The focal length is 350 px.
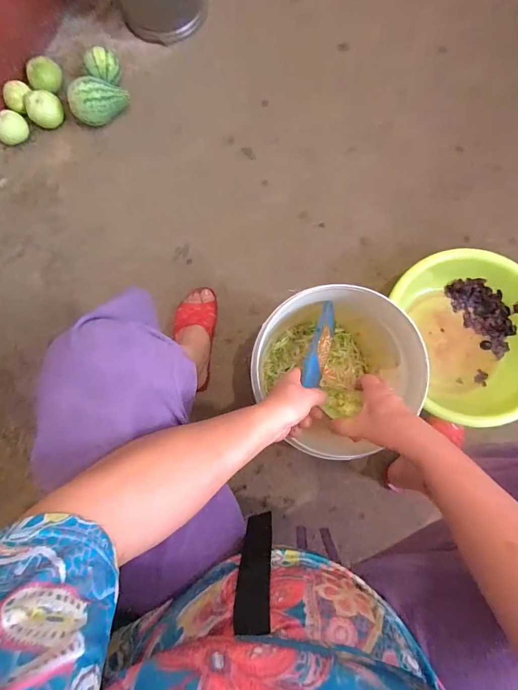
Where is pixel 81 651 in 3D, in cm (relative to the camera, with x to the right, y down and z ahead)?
(-9.1, 15.7, 18.0)

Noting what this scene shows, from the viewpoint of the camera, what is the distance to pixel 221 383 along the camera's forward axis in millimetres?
763

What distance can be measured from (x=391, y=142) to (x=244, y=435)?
777 millimetres

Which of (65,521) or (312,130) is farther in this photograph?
(312,130)

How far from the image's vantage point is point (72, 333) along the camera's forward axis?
324 millimetres

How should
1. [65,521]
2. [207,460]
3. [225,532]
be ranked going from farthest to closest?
[225,532]
[207,460]
[65,521]

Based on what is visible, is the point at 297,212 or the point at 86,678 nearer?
the point at 86,678

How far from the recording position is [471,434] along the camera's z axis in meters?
0.772

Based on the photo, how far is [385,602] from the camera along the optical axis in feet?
1.201

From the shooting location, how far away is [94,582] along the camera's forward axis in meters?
0.216

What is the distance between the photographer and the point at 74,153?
0.832m

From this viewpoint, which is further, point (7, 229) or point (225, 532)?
point (7, 229)

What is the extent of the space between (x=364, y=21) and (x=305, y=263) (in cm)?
61.3

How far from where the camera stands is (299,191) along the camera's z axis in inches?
31.73

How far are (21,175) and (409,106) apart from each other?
896 millimetres

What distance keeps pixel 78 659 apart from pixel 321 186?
85.8cm

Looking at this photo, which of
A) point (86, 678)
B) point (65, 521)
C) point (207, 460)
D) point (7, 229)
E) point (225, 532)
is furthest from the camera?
point (7, 229)

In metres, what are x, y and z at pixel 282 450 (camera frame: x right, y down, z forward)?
(0.050, 0.224, 0.748)

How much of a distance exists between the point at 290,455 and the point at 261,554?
0.385 meters

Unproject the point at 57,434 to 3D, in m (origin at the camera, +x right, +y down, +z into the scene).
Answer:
(-0.178, 0.079, 0.313)

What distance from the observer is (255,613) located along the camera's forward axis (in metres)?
0.306

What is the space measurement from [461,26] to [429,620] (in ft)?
3.557

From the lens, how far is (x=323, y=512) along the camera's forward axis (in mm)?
729
